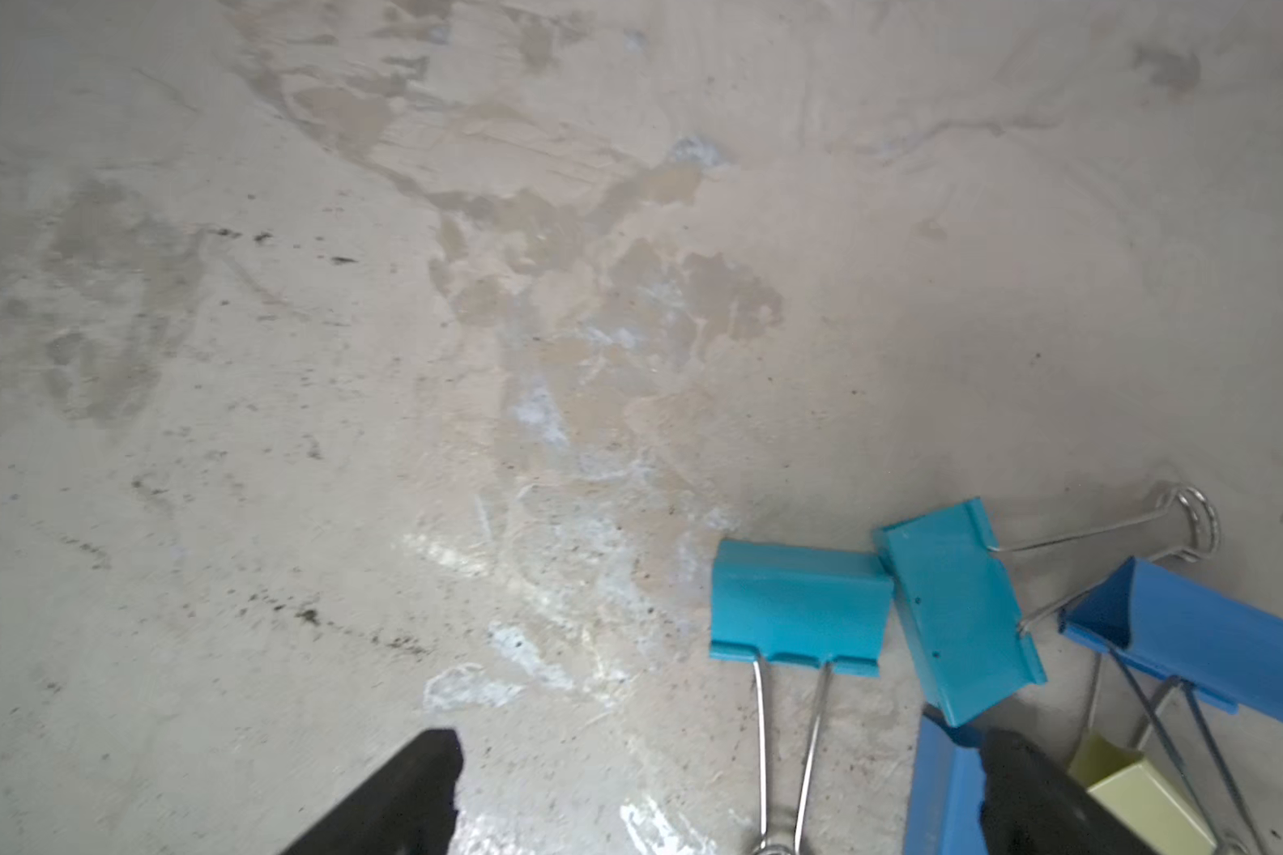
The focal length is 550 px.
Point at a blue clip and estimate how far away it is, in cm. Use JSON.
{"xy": [800, 605], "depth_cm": 15.6}
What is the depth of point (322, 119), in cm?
20.6
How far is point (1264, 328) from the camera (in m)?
0.17
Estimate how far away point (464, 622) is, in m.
0.18
